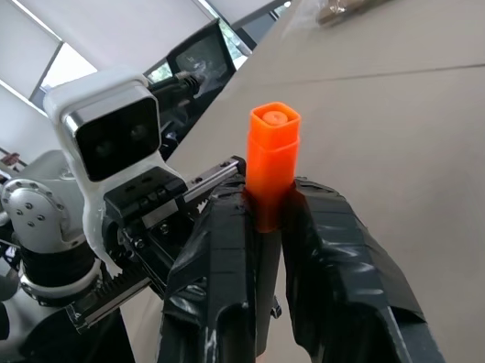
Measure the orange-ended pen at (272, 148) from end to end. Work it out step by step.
Physical size ≈ 3.2 cm
Opposite edges: (265, 231), (277, 102)
Apparent size = sqrt((277 - 265)^2 + (231 - 102)^2) = 130 px
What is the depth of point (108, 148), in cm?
17.3
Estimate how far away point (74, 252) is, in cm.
29.0
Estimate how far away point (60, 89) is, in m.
0.170
